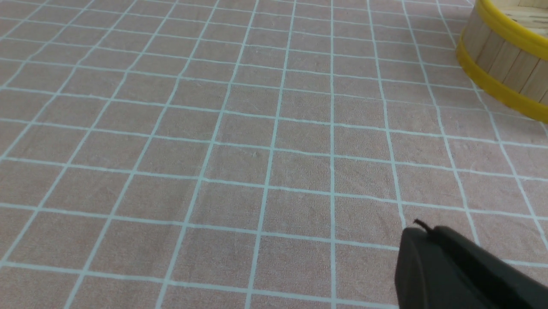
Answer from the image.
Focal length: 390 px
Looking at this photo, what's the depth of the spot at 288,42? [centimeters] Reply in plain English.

The distance between the lens and the spot at 288,42 is 45.5 cm.

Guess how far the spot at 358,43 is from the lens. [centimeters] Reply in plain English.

The camera sees the spot at 358,43 at a depth of 45.7 cm.

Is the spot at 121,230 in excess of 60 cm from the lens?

no

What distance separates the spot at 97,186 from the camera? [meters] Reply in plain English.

The spot at 97,186 sits 0.280 m from the camera.

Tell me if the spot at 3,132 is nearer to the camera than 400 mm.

yes

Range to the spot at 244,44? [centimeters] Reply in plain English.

In this image, the depth of the spot at 244,44 is roughly 44.7 cm.

